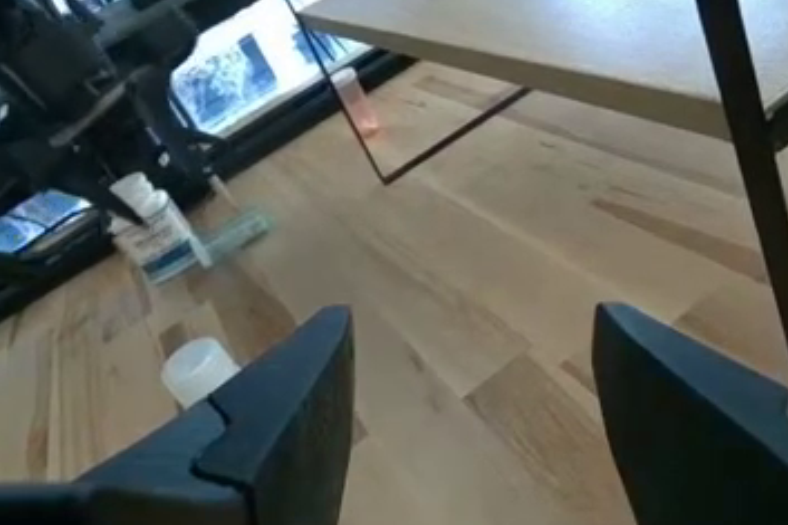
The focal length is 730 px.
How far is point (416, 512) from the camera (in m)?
0.302
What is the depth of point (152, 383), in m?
0.477
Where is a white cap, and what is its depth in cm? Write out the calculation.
Position in the image: (202, 365)
Edges: (171, 390), (224, 349)
Apparent size = √((224 − 171)² + (390 − 349)²) = 67 px
Physical size ≈ 3.2 cm
Distance from the camera = focal length × physical size / apparent size = 730 × 3.2 / 67 = 34.9 cm
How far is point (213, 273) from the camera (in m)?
0.574
